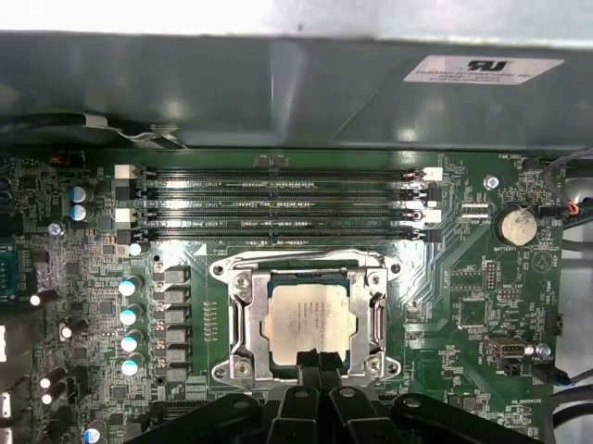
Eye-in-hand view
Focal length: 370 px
How far back from the lens is the spot at pixel [568, 114]? Answer in inches. Answer in JSON. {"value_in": 4.8}
How far back from the lens is the spot at pixel [319, 52]? Answer in inches. Answer in JSON. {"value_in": 3.0}
How far back from the lens is the spot at pixel [140, 290]? Answer in inches. Answer in JSON. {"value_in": 7.6}
How far back from the lens is the spot at pixel [179, 302]? Answer in inches. Answer in JSON. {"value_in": 7.4}
How far back from the lens is the spot at pixel [216, 257]? Answer in inches. Answer in JSON. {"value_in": 7.7}
